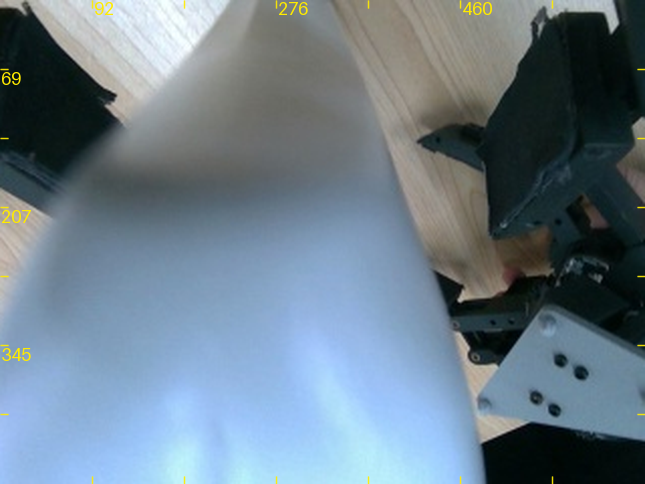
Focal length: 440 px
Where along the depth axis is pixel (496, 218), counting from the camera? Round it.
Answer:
9 centimetres.
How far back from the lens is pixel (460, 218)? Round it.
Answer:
26 centimetres.
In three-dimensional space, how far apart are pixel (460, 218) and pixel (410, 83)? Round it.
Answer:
9 centimetres.
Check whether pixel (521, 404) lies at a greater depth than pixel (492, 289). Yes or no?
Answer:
No.
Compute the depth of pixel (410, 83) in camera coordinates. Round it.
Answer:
21 centimetres.
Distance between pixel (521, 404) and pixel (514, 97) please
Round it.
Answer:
13 centimetres.
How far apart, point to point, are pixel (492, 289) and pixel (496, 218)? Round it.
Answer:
22 centimetres.
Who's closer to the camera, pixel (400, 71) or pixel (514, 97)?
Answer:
Pixel (514, 97).
